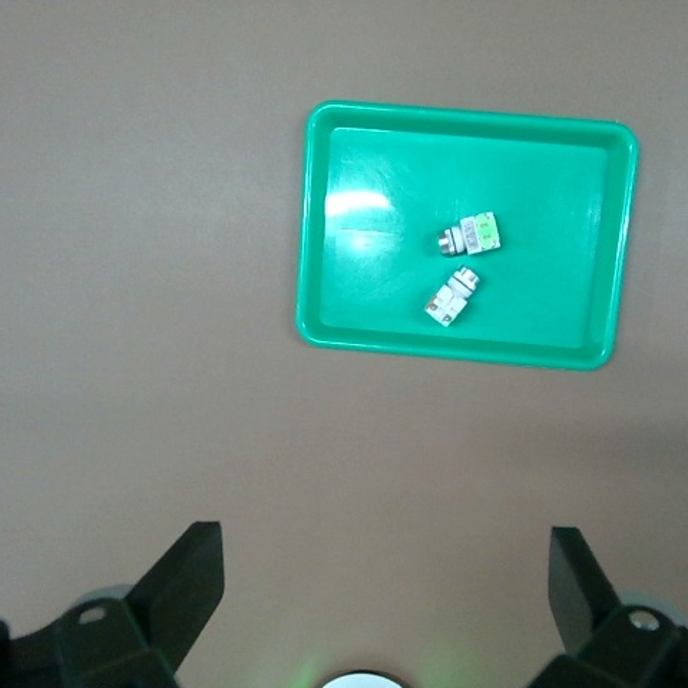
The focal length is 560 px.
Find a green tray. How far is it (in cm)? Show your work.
Location: (396, 172)
Edge pixels: (301, 222), (624, 248)
Apparent span = √((624 − 301)² + (248 − 222)²) = 324 px
True span ≈ 33.5 cm
Distance = focal length × true span / apparent span = 560 × 33.5 / 324 = 57.9 cm
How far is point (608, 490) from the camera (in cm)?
63.3
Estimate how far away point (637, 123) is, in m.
0.573
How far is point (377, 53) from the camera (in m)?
0.571
